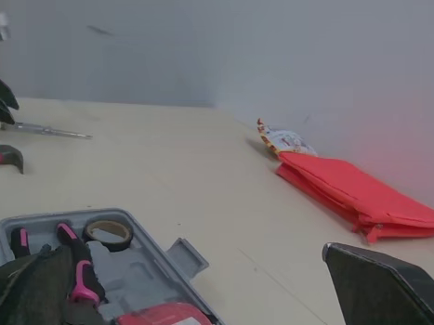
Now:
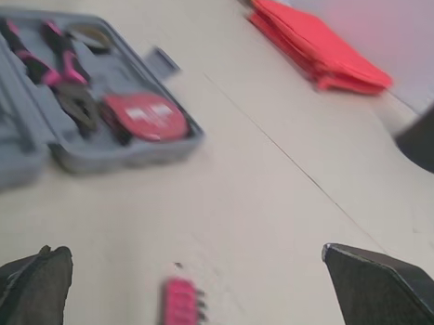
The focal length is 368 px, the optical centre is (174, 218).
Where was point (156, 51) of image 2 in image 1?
[180, 243]
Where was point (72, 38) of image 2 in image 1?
[89, 239]
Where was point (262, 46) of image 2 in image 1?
[296, 202]
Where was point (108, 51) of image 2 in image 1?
[128, 245]
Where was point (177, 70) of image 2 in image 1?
[204, 264]
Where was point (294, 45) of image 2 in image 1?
[330, 197]
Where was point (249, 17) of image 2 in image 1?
[277, 171]
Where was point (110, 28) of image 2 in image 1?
[130, 219]
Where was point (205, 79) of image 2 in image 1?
[239, 257]
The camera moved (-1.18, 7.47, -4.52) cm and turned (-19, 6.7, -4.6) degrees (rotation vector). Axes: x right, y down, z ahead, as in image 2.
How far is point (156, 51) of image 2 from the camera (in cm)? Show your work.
Same point in image 1: (180, 243)
Lens distortion: small
With the camera's turn undone = (180, 243) rotated by (19, -6.7, 4.6) degrees = (139, 117)
Shift in y = 117 − 51 = 66 px
Pixels from centre = 117 − 218 = -101 px
Depth = (focal length × move down − pixels from centre × move ahead) / shift = (368 × 7.47 − (-101) × (-4.52)) / 66 = (2748.96 − 456.52) / 66 = 2292.44 / 66 = 34.7 cm
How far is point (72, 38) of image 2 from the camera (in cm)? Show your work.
Same point in image 1: (89, 239)
Lens distortion: small
With the camera's turn undone = (89, 239) rotated by (19, -6.7, 4.6) degrees = (41, 103)
Shift in y = 103 − 38 = 65 px
Pixels from centre = 103 − 218 = -115 px
Depth = (focal length × move down − pixels from centre × move ahead) / shift = (368 × 7.47 − (-115) × (-4.52)) / 65 = (2748.96 − 519.8) / 65 = 2229.16 / 65 = 34.3 cm
